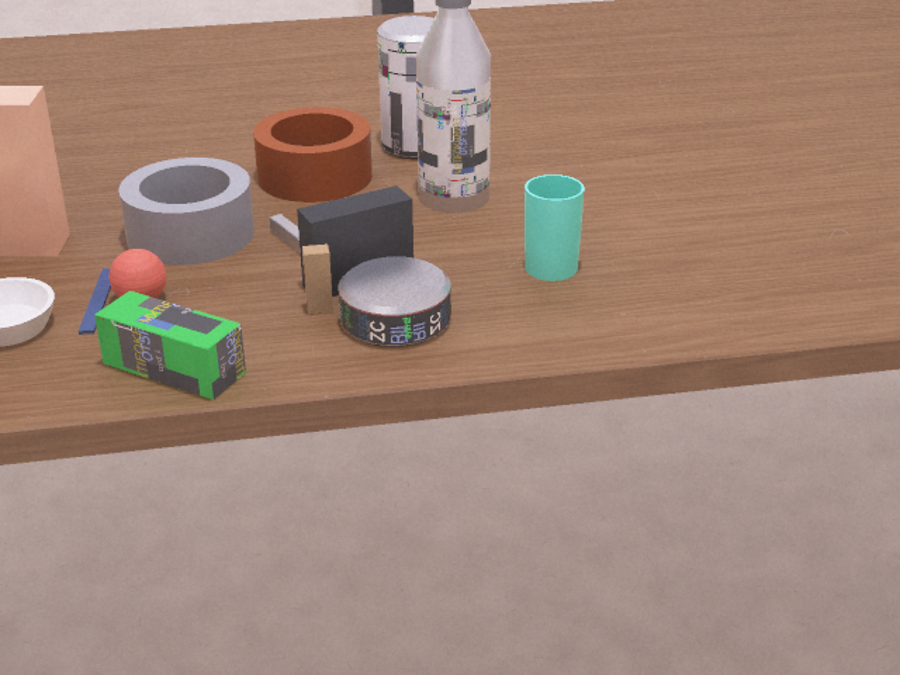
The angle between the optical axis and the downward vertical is 58 deg.
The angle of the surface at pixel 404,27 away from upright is 90 deg.
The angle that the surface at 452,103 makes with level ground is 90 deg.
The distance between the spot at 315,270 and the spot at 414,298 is 0.084 meters.
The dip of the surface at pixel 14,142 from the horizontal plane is 90 deg.
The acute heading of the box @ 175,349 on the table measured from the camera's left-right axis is 28 deg.
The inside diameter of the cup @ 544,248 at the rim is 0.043 meters.
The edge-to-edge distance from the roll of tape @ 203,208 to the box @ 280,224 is 0.014 meters.
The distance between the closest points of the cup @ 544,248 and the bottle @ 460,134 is 0.100 meters.
